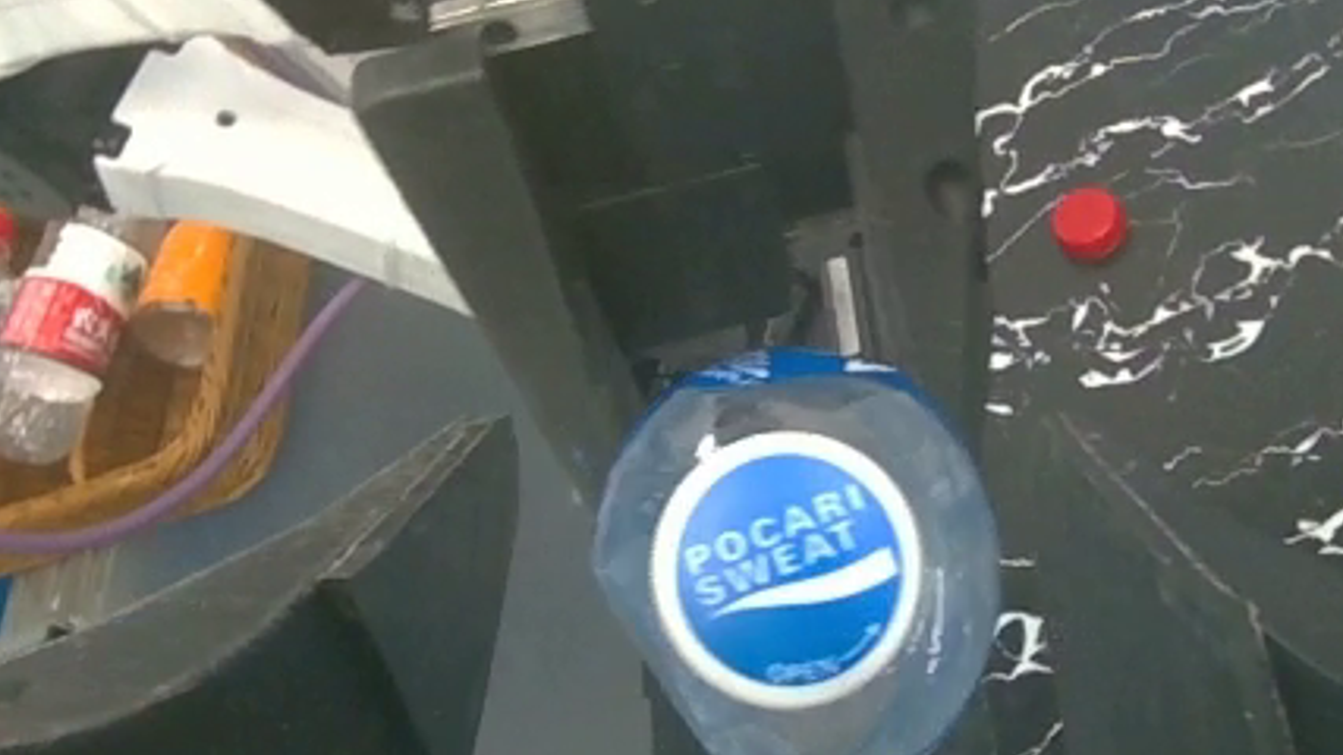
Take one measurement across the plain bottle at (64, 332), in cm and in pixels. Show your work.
True size ≈ 6.1 cm
Endpoints: (12, 312), (114, 352)
Apparent size = sqrt((114 - 12)^2 + (352 - 312)^2) = 110 px
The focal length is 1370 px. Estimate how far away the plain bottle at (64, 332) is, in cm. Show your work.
Depth = focal length * true size / apparent size = 1370 * 6.1 / 110 = 76.0 cm
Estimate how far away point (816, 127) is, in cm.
23.9
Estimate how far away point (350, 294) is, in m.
0.844
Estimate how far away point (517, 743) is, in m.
0.619
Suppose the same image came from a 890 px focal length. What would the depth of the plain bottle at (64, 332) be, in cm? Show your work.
Depth = focal length * true size / apparent size = 890 * 6.1 / 110 = 49.4 cm
